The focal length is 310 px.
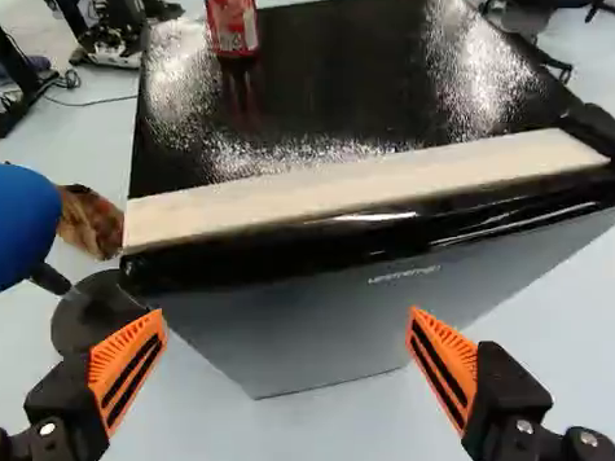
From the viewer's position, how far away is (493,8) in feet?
7.40

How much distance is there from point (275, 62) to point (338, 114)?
12.7 cm

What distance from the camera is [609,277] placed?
44.74 inches

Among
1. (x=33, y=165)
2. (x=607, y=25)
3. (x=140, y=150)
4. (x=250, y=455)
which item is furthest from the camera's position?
(x=607, y=25)

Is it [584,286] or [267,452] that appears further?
[584,286]

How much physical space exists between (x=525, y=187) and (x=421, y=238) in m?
0.10

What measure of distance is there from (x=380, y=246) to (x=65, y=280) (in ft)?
2.77

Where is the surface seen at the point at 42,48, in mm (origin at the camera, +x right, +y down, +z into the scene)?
(-1829, -1258, 2050)

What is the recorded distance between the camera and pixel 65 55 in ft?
6.53

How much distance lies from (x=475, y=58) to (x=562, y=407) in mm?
1008

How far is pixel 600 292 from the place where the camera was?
110.3 cm

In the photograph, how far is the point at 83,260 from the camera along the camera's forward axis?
111.2 cm

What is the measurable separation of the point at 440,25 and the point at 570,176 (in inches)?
11.17

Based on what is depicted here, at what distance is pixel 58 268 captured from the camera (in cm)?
108.9

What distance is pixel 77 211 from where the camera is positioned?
3.184 ft

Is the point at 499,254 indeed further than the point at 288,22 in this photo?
No

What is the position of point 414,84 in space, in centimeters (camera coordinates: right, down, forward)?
(11.9, -16.2, 36.7)

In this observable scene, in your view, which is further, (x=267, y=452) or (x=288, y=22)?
(x=267, y=452)

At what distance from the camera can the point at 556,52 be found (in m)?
2.00

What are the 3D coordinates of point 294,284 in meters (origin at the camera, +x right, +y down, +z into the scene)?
(-0.011, 0.047, 0.266)

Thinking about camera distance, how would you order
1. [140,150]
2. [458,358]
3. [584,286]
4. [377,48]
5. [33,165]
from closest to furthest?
[458,358]
[140,150]
[377,48]
[584,286]
[33,165]

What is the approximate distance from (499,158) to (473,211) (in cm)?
6.5

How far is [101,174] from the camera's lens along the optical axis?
137.4 centimetres
